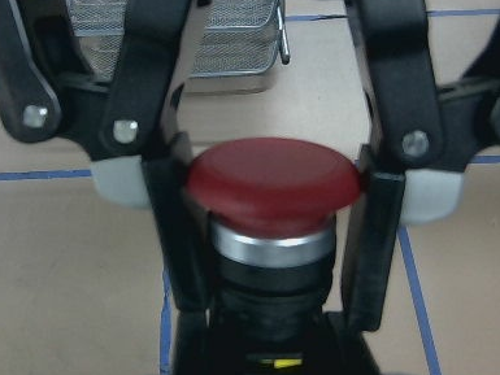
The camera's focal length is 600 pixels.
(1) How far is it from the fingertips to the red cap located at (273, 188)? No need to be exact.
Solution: Approximately 6 cm.
